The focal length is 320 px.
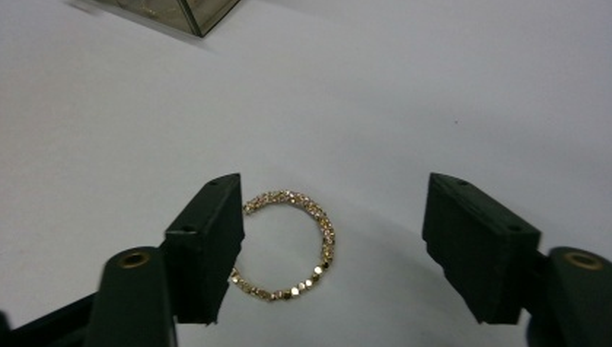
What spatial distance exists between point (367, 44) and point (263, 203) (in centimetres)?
11.4

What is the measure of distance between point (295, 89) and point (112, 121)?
0.100m

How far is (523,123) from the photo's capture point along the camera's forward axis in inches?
5.79

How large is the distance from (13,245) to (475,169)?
0.205 m

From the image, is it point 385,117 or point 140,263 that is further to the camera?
point 385,117

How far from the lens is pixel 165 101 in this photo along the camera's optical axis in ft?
0.576

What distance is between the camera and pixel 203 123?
16.5 cm

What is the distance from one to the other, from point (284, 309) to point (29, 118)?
18.1 cm

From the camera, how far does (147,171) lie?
152mm

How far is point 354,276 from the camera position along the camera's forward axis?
0.119 meters

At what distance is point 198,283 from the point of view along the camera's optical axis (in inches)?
2.61

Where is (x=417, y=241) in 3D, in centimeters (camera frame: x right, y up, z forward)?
(4.3, -2.6, 12.3)

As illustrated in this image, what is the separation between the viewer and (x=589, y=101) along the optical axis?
150mm

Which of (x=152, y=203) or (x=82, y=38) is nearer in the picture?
(x=152, y=203)

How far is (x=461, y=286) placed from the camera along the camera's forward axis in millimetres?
79

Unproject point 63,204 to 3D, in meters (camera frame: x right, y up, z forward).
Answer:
(-0.113, -0.015, 0.147)

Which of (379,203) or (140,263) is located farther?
(379,203)

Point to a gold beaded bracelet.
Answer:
(287,247)
